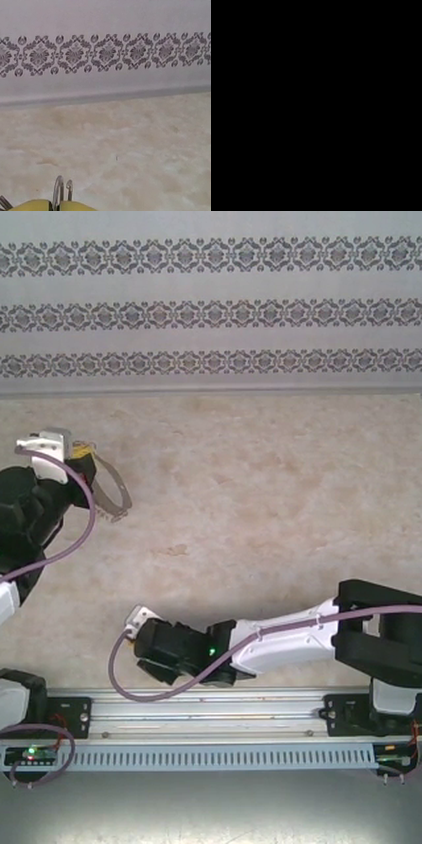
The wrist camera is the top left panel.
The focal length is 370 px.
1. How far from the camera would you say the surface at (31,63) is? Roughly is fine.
About 57 cm.
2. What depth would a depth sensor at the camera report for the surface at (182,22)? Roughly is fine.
About 66 cm.
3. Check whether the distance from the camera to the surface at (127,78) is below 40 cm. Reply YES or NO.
NO.
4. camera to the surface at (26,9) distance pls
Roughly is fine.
About 51 cm.
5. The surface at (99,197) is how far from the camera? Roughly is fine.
About 47 cm.
